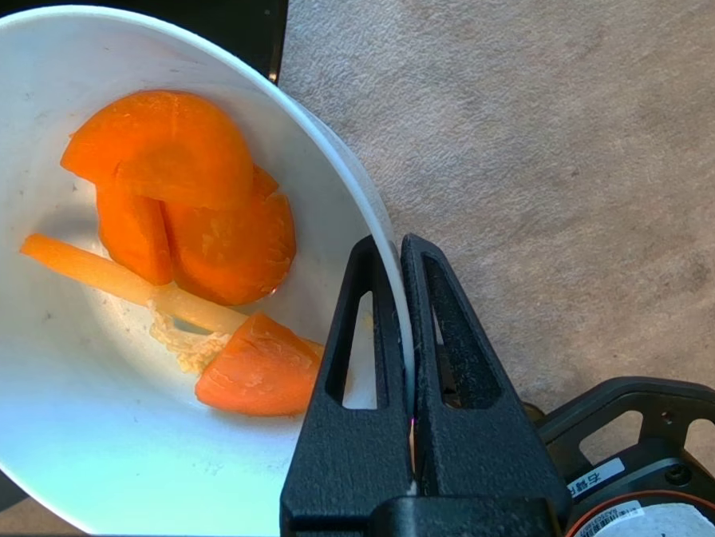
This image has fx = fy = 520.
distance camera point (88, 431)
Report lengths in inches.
Approx. 5.6 inches.
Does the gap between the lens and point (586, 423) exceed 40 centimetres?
No.
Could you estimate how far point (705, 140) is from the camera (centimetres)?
Approx. 70.1 centimetres.
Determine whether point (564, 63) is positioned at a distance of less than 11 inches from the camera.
No.
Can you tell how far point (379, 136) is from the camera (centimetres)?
Approx. 72.4 centimetres.
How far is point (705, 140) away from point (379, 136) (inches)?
Approx. 17.7 inches.
